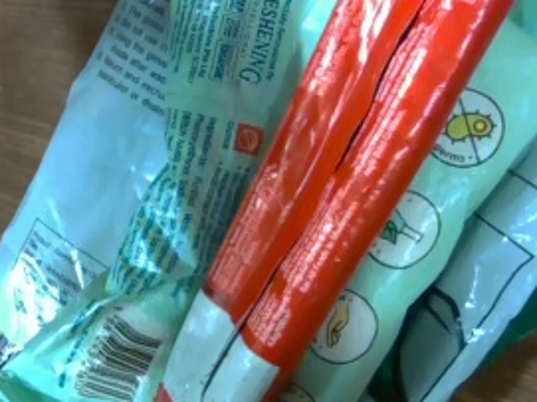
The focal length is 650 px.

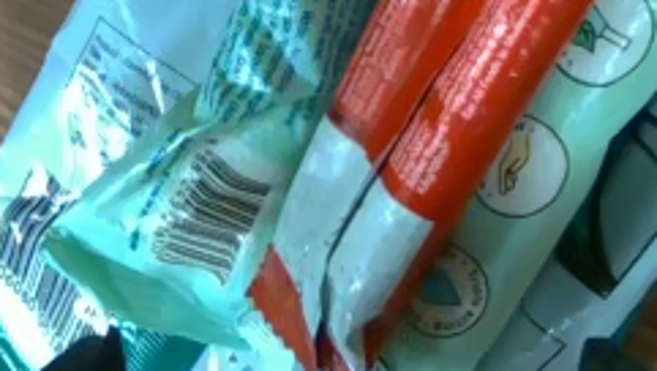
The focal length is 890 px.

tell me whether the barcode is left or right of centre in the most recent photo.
left
